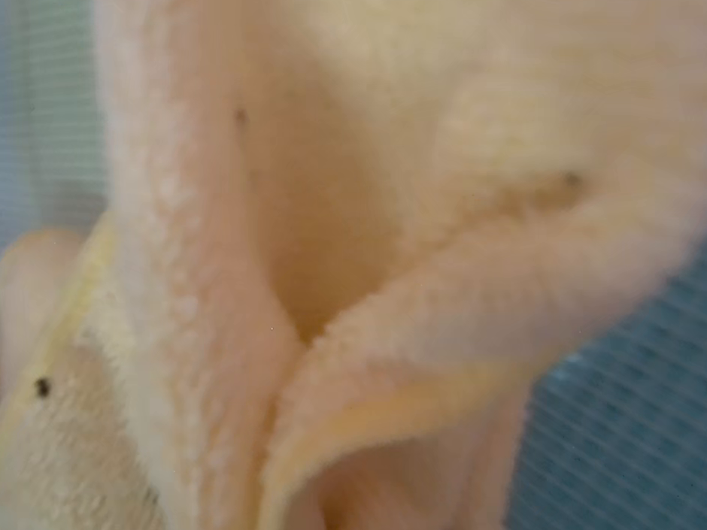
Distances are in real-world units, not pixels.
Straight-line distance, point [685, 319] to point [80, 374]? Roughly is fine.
Roughly 4 in.
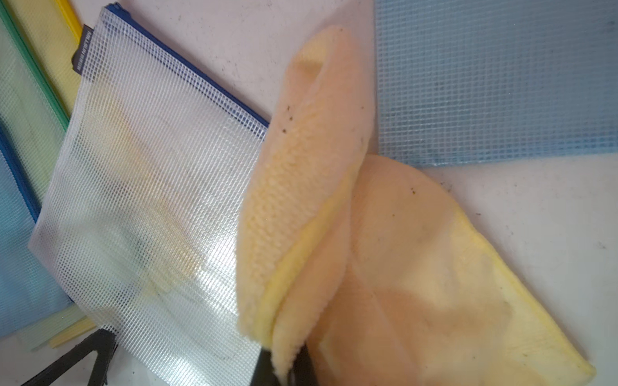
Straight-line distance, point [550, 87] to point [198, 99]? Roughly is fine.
Roughly 9 in.
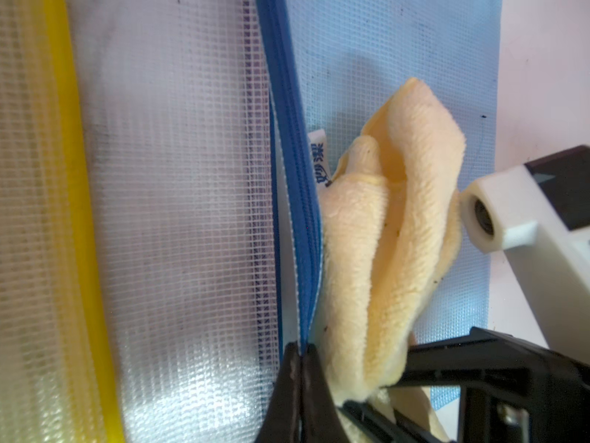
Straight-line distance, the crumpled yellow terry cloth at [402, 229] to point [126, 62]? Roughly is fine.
Roughly 4 in.
